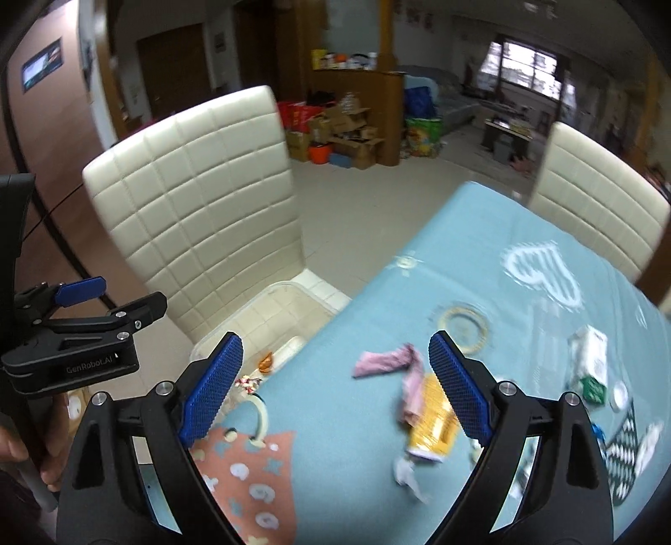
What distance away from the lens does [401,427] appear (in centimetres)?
19.4

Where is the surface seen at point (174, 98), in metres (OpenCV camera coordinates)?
(-2.277, -2.427, 2.545)

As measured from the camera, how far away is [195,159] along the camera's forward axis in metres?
0.377

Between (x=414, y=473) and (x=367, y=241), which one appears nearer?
(x=414, y=473)

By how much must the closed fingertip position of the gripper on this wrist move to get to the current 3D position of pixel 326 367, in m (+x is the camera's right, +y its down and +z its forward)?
(-0.009, 0.059, 0.111)

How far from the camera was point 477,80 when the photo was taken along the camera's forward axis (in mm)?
3654

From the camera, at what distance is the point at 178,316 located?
1.591 feet

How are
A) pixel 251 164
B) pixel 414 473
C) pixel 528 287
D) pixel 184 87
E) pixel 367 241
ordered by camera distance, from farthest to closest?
pixel 184 87 → pixel 367 241 → pixel 251 164 → pixel 528 287 → pixel 414 473

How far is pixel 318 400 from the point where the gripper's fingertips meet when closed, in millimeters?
122

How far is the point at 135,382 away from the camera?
0.885 m

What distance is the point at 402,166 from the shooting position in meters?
2.137

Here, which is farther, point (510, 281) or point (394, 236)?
point (394, 236)

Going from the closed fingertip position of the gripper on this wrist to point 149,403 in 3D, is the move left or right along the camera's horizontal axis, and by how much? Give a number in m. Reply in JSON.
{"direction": "left", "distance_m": 0.059}

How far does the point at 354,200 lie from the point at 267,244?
4.229 feet

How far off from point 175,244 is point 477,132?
4.111 meters

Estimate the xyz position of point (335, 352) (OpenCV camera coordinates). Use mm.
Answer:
(1, 83, 251)

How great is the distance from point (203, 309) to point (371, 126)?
6.633 ft

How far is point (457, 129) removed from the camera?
2.991m

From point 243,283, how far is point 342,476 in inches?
19.84

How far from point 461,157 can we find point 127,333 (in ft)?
9.595

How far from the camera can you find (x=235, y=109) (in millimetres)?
378

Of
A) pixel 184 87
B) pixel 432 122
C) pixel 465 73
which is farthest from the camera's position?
pixel 465 73

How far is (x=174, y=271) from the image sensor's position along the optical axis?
1.427ft

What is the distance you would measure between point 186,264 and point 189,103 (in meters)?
3.805

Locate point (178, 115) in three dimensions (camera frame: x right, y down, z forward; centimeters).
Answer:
(-27.7, -27.3, 33.4)

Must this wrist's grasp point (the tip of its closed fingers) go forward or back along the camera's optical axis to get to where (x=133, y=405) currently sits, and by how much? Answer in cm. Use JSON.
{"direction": "back", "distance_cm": 7.3}
